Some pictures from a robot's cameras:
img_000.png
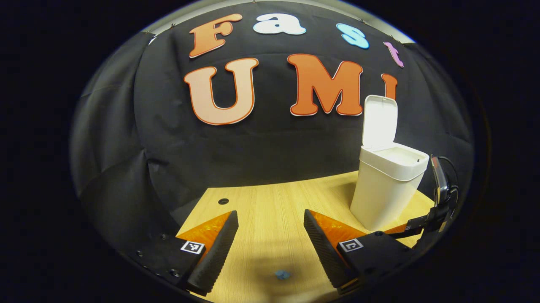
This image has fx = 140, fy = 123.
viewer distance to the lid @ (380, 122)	34 centimetres
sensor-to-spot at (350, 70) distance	41 centimetres
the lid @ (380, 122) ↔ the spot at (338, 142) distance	24 centimetres
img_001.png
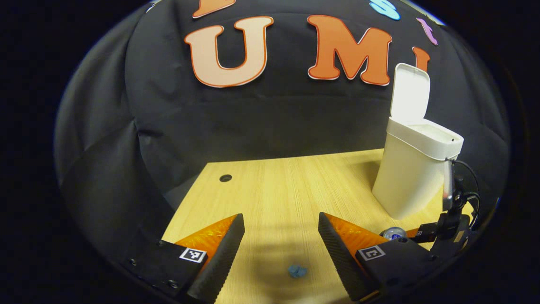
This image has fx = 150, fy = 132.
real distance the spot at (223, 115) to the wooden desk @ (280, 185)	35 centimetres
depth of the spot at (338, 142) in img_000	56 centimetres
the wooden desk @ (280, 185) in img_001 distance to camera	46 centimetres
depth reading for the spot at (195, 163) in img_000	59 centimetres
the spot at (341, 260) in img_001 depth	7 centimetres
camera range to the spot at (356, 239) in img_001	8 centimetres
